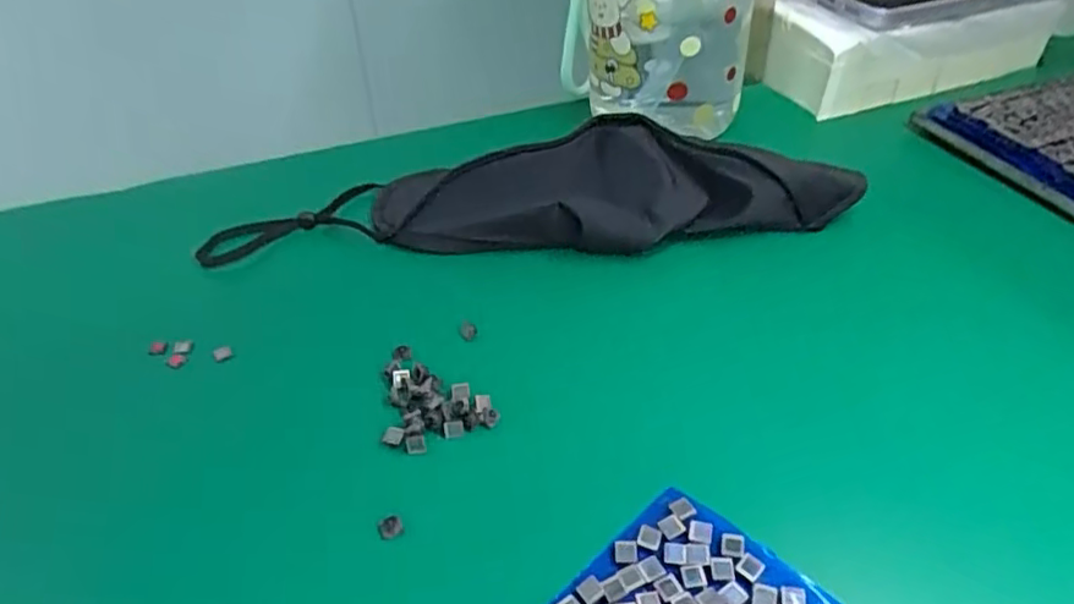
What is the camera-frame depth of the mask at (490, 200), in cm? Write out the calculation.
Edge pixels: (224, 229), (844, 212)
Physical span across the line of sight ≈ 27.5 cm
Span in pixels = √((844 - 224)² + (229 - 212)²) = 620 px
Focal length ≈ 710 px
Distance from the camera = focal length × physical span / span in pixels = 710 × 27.5 / 620 = 31.5 cm
